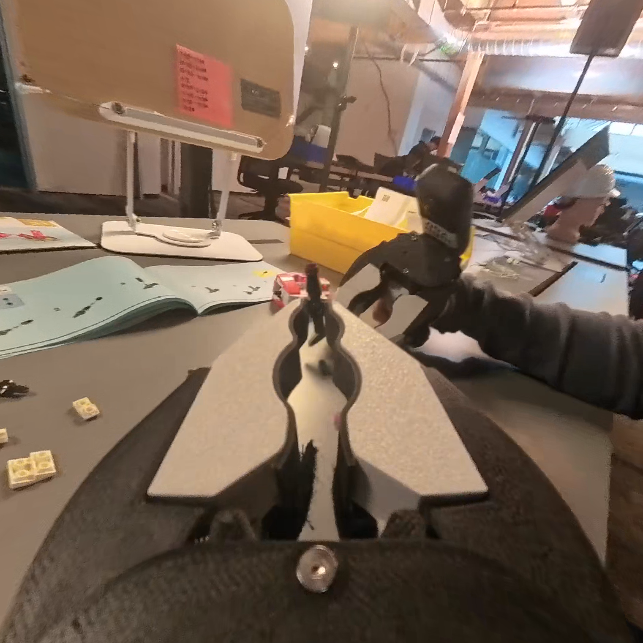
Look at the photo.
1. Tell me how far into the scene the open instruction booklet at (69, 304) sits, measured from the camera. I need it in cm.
30.3 cm or so.
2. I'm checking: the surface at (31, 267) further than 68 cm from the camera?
No.
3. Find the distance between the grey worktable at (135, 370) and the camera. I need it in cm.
It's roughly 25.2 cm from the lens.
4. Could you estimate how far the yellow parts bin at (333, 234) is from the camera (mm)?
Roughly 571 mm.
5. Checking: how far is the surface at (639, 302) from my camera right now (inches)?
About 64.6 in from the camera.
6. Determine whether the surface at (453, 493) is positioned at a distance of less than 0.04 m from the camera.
No.
